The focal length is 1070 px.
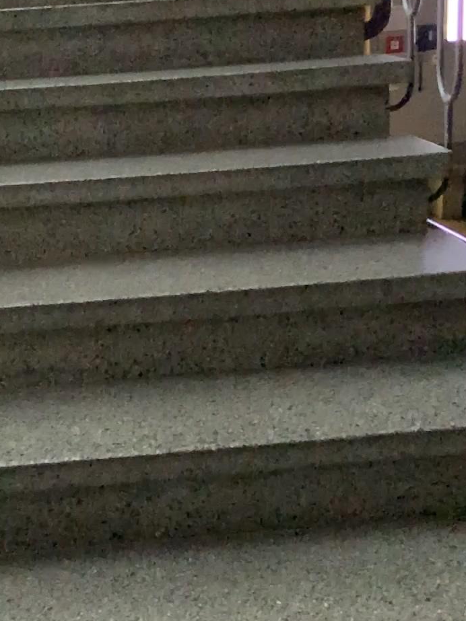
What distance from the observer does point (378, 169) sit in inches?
83.6

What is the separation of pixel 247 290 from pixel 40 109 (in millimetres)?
786

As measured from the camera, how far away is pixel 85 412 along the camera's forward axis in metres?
1.69

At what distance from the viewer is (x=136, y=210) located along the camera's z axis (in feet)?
6.78

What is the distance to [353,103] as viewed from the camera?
7.79 feet

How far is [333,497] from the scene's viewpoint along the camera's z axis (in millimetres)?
1610

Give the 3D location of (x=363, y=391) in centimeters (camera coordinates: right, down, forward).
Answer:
(21, 13, 174)

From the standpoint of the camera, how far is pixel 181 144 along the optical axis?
2.29m

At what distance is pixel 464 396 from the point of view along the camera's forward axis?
170 cm

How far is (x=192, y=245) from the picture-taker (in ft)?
6.78

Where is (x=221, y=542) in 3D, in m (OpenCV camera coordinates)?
(-0.02, 0.35, 1.59)

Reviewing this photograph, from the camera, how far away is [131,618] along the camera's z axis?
54.8 inches

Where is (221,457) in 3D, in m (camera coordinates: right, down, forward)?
(-0.02, 0.21, 1.56)
